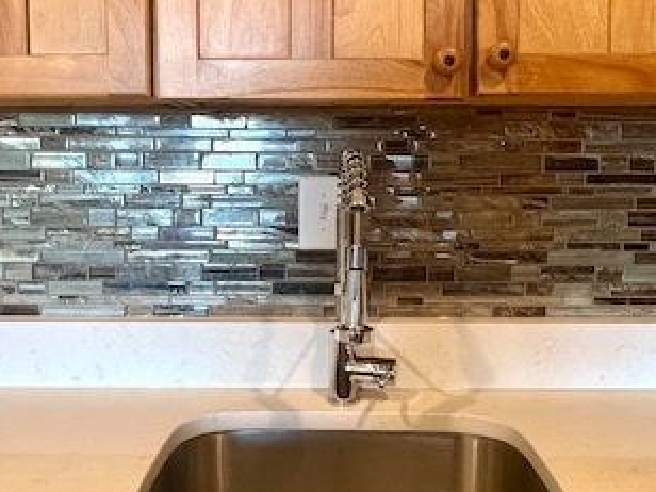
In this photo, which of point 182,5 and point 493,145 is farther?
point 493,145

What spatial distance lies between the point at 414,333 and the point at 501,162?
1.05ft

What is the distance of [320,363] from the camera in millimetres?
1275

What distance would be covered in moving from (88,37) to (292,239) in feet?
1.59

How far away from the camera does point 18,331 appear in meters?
1.26

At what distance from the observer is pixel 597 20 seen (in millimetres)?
961

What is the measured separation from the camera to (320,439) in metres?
1.19

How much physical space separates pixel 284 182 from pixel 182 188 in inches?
6.8

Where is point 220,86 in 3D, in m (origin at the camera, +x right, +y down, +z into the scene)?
(-0.14, -0.21, 0.96)

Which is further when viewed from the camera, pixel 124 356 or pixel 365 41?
pixel 124 356

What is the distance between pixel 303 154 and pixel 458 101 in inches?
13.3

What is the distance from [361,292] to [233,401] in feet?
0.91

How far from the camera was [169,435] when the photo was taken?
109 centimetres

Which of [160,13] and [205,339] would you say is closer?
[160,13]

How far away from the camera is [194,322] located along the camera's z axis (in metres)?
1.27

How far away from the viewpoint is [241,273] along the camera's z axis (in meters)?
1.29

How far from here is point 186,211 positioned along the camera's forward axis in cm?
128

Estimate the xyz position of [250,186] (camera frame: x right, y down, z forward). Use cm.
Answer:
(-13, -10, 127)

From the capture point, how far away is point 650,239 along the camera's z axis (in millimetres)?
1288

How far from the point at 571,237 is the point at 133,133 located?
2.50 feet

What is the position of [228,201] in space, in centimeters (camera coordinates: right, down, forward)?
(-17, -8, 127)
